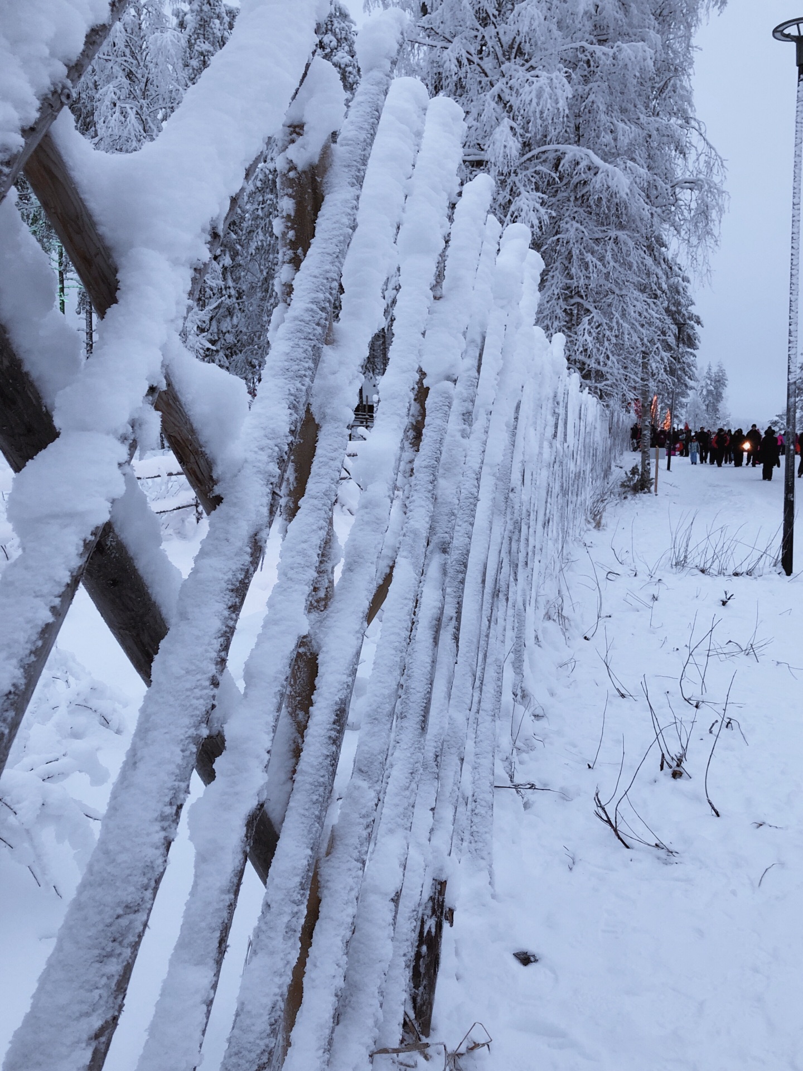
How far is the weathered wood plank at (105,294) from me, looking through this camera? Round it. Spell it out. one hundred five centimetres
